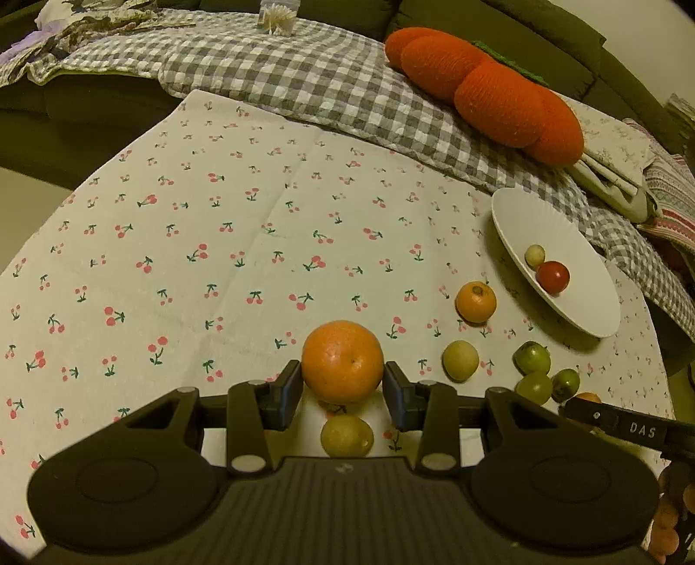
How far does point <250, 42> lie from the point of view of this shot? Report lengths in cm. Around 34.9 cm.
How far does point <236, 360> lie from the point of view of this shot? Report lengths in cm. Around 18.4 cm.
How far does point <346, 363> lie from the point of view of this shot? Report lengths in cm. Around 14.0 cm.
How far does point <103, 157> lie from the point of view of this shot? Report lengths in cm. Around 45.8 cm.
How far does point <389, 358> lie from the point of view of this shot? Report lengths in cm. Around 21.5 cm.
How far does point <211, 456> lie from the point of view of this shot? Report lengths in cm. Around 14.6 cm.
